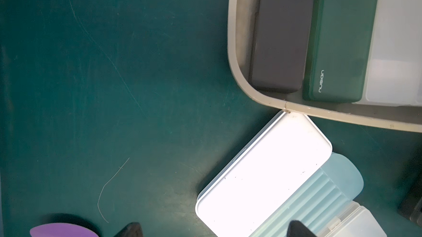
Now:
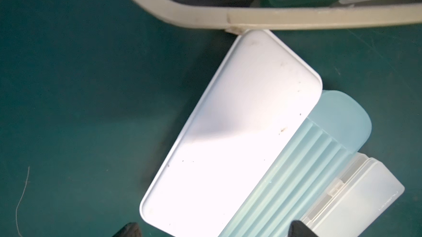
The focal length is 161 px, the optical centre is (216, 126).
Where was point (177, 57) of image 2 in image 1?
[243, 111]
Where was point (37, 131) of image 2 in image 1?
[142, 136]
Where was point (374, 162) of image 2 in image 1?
[364, 209]
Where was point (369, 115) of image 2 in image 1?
[362, 176]
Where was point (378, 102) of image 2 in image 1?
[369, 168]
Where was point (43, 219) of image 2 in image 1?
[119, 198]
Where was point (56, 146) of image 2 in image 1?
[150, 148]
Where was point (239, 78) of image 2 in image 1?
[282, 134]
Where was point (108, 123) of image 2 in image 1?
[188, 141]
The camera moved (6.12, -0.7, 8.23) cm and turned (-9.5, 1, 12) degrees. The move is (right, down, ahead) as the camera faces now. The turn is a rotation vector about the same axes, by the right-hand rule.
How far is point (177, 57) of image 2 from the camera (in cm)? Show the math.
Same point in image 1: (243, 111)
Lens distortion: small
Corrected for the turn = (243, 111) rotated by (9.5, -1, -12) degrees = (234, 78)
Parallax in x = 234 − 177 = 57 px
Pixels from centre = 234 − 216 = 18 px
Depth = (focal length × move right − pixels from centre × move ahead) / parallax = (161 × 6.12 − 18 × 8.23) / 57 = (985.32 − 148.14) / 57 = 837.18 / 57 = 14.7 cm
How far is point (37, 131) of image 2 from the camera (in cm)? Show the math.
Same point in image 1: (142, 136)
Lens distortion: small
Corrected for the turn = (142, 136) rotated by (9.5, -1, -12) degrees = (140, 125)
Parallax in x = 140 − 37 = 103 px
Pixels from centre = 140 − 216 = -76 px
Depth = (focal length × move right − pixels from centre × move ahead) / parallax = (161 × 6.12 − (-76) × 8.23) / 103 = (985.32 − (-625.48)) / 103 = 1610.8 / 103 = 15.6 cm
